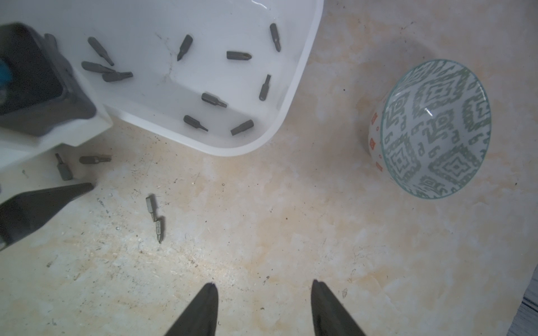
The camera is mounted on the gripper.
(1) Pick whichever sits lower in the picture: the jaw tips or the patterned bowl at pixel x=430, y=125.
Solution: The jaw tips.
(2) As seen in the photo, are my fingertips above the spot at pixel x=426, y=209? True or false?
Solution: False.
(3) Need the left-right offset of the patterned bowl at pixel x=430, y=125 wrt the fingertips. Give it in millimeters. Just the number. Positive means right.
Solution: +188
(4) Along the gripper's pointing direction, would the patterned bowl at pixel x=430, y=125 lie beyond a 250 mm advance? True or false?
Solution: False.
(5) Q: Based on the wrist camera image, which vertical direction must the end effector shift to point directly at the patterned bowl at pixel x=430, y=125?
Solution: up
